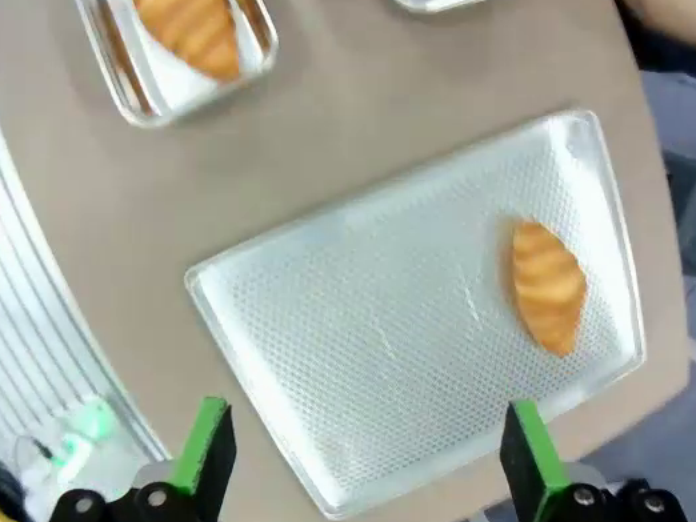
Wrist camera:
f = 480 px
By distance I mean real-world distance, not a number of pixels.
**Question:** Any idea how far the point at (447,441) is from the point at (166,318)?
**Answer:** 307 mm.

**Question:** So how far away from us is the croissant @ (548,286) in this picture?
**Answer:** 402 mm.

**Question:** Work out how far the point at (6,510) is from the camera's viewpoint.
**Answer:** 543 mm.

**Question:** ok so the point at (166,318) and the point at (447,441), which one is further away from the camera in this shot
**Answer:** The point at (447,441).

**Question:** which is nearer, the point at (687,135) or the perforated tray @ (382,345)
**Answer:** The perforated tray @ (382,345).

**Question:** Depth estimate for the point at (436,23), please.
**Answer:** 383 mm.

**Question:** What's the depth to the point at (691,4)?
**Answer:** 352 mm.

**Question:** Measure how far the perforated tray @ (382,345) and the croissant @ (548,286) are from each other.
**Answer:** 161 mm.

